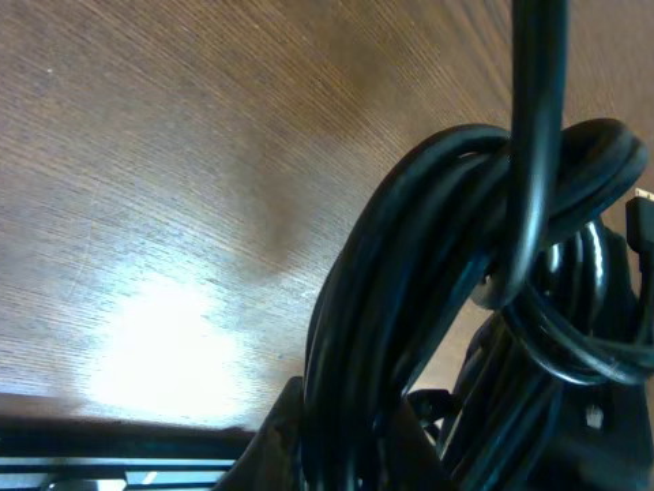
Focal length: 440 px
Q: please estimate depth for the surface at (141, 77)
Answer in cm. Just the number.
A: 19.0
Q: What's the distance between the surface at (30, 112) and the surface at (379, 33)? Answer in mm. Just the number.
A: 159
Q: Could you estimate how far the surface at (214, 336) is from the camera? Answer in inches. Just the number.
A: 11.4
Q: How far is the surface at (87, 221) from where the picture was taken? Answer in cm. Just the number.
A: 21.4
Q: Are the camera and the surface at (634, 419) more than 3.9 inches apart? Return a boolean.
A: True
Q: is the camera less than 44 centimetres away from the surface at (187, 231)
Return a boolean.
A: True
